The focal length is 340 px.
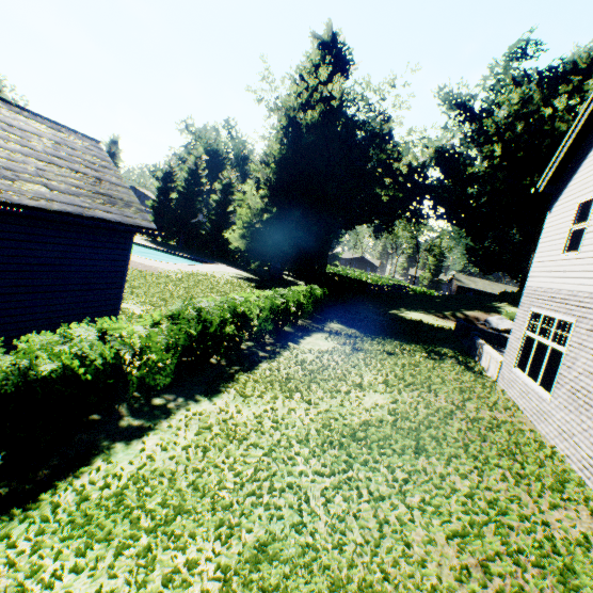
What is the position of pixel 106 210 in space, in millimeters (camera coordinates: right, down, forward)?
(-5043, -2294, 9105)

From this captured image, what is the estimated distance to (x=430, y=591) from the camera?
372 centimetres

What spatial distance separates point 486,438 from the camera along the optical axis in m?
7.05

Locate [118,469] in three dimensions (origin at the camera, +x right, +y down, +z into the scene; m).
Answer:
(-2.55, 2.48, 5.06)

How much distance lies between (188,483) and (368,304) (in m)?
31.6

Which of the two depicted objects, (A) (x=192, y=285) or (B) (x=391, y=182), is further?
(B) (x=391, y=182)

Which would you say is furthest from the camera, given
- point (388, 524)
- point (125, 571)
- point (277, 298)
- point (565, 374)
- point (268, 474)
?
point (277, 298)

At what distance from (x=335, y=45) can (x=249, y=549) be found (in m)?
38.3

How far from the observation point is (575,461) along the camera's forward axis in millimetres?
6663

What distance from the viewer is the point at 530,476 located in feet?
19.9

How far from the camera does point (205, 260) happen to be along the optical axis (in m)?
39.5

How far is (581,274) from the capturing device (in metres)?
8.13

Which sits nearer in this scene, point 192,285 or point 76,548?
point 76,548

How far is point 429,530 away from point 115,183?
1128 centimetres

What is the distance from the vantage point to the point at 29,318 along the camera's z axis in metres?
8.01

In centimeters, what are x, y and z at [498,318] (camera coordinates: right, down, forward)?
(1848, 195, 3081)

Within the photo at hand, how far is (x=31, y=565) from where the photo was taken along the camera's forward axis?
3.51m

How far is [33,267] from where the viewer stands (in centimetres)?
776

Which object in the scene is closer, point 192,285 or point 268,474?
point 268,474

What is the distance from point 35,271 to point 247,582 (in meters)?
7.70

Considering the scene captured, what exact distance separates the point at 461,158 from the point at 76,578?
51.6 metres

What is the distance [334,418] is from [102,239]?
24.7ft

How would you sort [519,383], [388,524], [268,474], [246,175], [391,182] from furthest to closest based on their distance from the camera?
[246,175] > [391,182] > [519,383] > [268,474] > [388,524]
